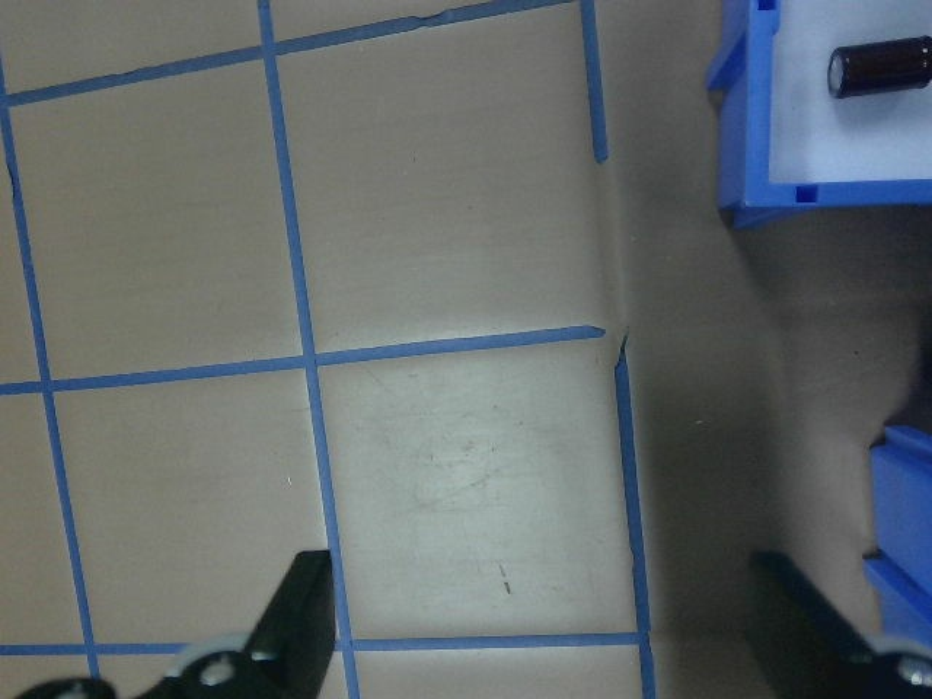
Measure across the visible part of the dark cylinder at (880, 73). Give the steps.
Real span ≈ 2.9 cm
Edge pixels: (877, 44), (883, 91)
Apparent span = √((883 − 877)² + (91 − 44)²) = 47 px
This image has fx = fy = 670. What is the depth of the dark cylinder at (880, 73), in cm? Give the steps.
Distance = focal length × real span / apparent span = 670 × 2.9 / 47 = 41.3 cm
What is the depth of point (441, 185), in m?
0.51
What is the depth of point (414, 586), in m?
0.55
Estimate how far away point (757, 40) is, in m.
0.35
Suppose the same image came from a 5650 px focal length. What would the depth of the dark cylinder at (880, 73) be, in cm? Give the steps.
Distance = focal length × real span / apparent span = 5650 × 2.9 / 47 = 348.6 cm
